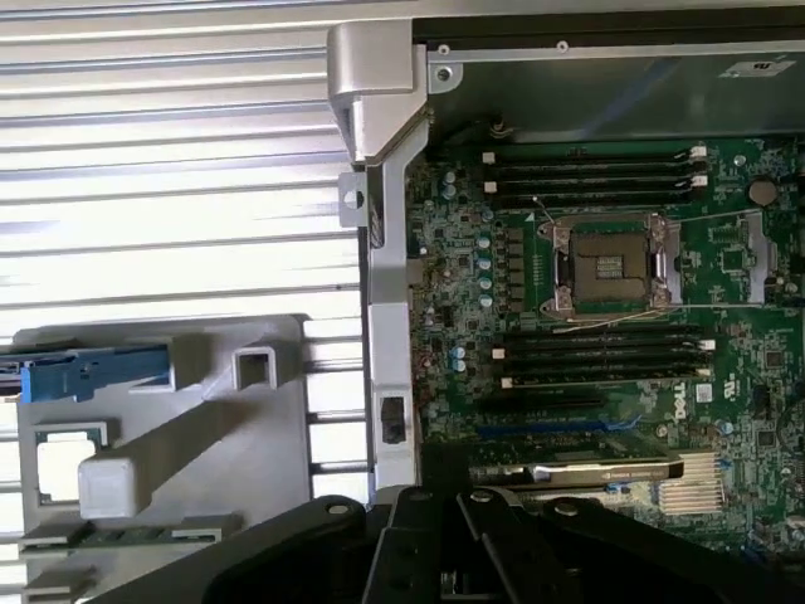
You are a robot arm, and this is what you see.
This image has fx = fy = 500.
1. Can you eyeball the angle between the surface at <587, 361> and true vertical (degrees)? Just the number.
86
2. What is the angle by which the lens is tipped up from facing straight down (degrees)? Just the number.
0
